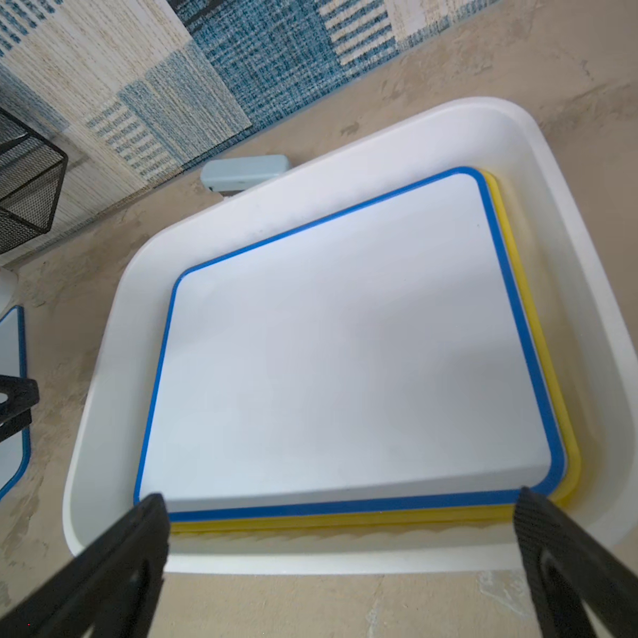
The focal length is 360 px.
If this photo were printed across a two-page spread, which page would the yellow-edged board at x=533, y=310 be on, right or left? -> right
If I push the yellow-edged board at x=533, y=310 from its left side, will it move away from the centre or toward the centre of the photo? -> away from the centre
